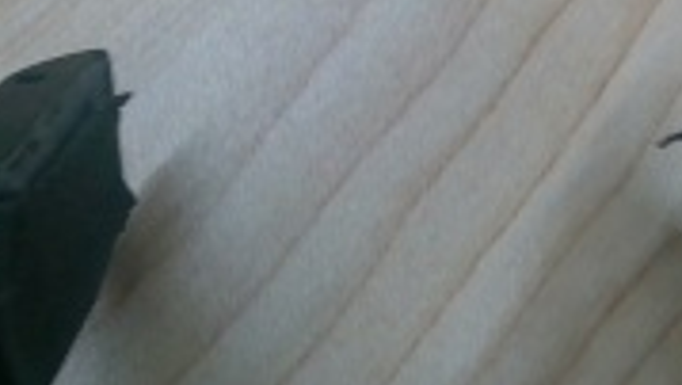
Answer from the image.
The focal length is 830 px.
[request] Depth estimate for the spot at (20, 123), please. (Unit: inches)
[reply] 3.0 inches
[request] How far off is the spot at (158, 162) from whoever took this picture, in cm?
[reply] 11.1 centimetres
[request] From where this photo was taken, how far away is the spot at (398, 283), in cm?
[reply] 10.6 centimetres
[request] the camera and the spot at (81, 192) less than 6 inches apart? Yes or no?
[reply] Yes
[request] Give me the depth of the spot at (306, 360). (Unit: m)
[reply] 0.104 metres
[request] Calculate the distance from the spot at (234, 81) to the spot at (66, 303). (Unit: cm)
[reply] 4.5 centimetres
